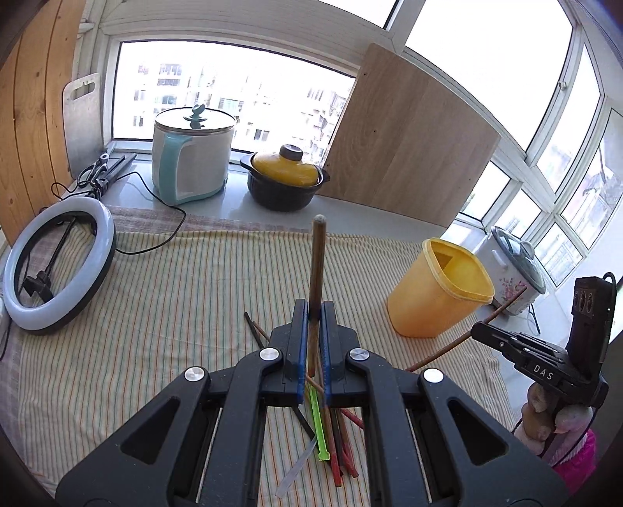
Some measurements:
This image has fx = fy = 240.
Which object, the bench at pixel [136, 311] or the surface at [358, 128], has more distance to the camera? surface at [358, 128]
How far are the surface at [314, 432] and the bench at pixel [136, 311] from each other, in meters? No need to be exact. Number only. 0.26
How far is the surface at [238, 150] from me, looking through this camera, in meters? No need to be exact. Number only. 0.59
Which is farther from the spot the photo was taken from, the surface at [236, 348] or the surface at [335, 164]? surface at [335, 164]
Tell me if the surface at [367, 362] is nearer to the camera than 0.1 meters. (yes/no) Yes.
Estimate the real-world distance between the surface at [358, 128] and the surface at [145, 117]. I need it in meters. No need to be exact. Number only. 0.56
